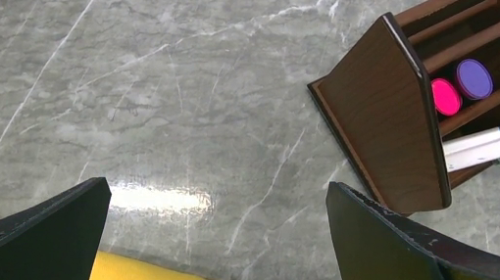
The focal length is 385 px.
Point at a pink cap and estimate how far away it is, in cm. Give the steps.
Location: (446, 98)
Opposite edges: (444, 79), (450, 116)
Apparent size = √((450 - 444)² + (116 - 79)²) = 37 px
Physical size ≈ 2.5 cm
Distance from the camera = focal length · physical size / apparent size = 385 · 2.5 / 37 = 26.0 cm
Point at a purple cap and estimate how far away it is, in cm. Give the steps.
Location: (475, 78)
Opposite edges: (465, 59), (481, 99)
Apparent size = √((481 - 465)² + (99 - 59)²) = 43 px
Physical size ≈ 2.6 cm
Distance from the camera = focal length · physical size / apparent size = 385 · 2.6 / 43 = 23.3 cm
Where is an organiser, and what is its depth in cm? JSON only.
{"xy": [387, 123], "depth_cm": 27.7}
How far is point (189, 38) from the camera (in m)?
0.37
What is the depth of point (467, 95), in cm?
24.8
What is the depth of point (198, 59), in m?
0.36
